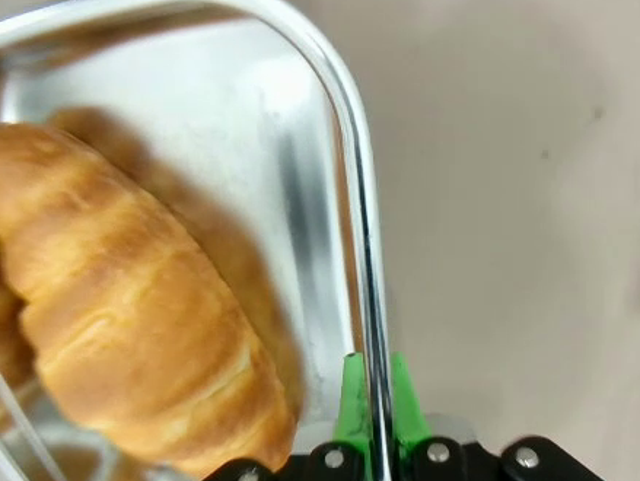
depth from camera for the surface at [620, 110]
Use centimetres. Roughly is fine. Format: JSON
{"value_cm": 18}
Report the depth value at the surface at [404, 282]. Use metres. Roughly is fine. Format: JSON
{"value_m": 0.22}
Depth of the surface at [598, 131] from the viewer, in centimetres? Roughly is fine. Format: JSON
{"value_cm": 18}
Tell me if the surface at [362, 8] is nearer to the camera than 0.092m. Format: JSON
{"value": false}
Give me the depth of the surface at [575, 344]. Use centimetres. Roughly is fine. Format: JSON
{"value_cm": 22}
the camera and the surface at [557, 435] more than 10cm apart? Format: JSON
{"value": true}
